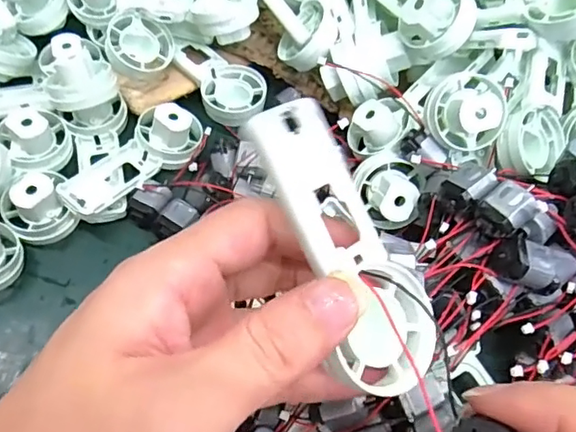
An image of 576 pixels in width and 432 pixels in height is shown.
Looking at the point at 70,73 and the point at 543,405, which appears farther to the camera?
the point at 70,73

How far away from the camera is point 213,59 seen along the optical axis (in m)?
0.35

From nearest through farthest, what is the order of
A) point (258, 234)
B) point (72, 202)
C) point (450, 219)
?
1. point (258, 234)
2. point (450, 219)
3. point (72, 202)

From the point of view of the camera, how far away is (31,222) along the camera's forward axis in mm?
293

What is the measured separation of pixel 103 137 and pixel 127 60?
48mm

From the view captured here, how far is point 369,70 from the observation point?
30.5 centimetres

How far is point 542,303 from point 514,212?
6.1 centimetres

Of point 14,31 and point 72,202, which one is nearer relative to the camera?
point 72,202

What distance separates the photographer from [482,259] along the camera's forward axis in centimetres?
24.9

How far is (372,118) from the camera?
0.971 ft

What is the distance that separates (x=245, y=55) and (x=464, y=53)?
0.14 m

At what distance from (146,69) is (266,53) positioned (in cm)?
7.9

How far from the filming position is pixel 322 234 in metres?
0.16

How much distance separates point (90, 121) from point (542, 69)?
0.846 ft

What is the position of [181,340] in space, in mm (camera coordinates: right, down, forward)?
(-29, 34, 150)

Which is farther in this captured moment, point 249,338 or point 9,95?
point 9,95

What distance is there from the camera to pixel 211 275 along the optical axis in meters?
0.16

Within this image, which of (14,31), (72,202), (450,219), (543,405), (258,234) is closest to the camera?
(543,405)

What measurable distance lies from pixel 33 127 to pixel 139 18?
9.4cm

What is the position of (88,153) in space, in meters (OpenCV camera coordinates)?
(-0.121, -0.038, 0.329)

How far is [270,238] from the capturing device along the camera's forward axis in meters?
0.17

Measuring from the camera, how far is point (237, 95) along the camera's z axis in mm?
343

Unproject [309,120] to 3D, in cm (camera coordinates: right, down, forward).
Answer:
(0.6, -2.9, 16.6)
